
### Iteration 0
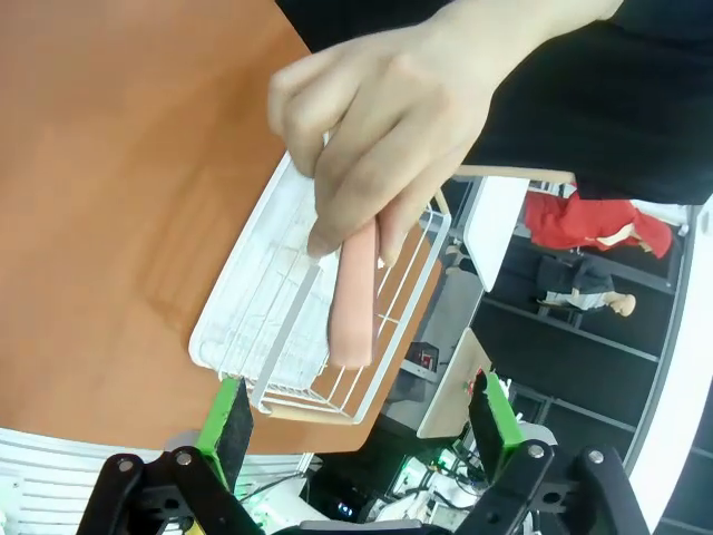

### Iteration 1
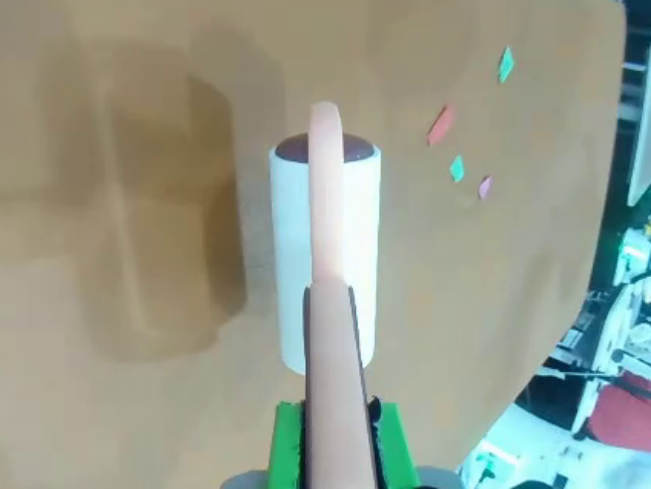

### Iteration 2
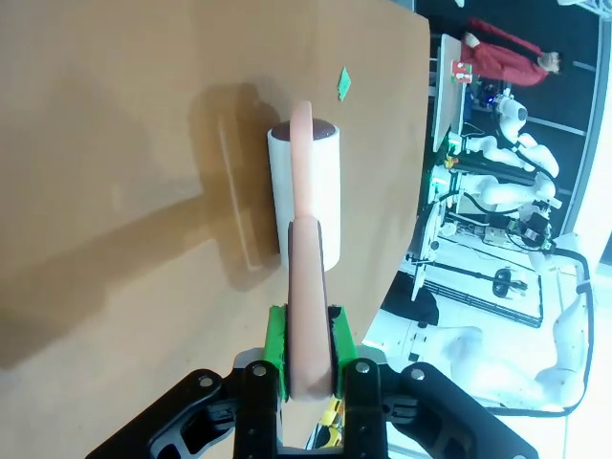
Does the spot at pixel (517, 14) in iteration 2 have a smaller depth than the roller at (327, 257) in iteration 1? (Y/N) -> N
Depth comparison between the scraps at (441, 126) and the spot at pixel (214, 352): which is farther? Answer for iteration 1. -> the scraps at (441, 126)
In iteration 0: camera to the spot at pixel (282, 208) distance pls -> roughly 0.565 m
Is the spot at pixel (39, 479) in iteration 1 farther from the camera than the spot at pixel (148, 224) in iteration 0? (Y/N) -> N
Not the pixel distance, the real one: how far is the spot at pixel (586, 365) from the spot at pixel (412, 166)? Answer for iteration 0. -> roughly 5.025 m
